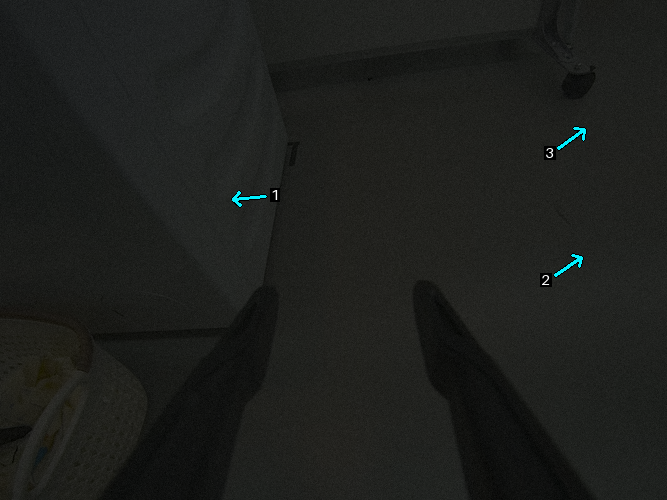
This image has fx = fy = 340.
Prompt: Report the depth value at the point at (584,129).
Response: about 61.6cm

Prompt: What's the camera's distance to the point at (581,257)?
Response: about 46.2cm

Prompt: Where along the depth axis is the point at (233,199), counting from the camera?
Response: about 41.8cm

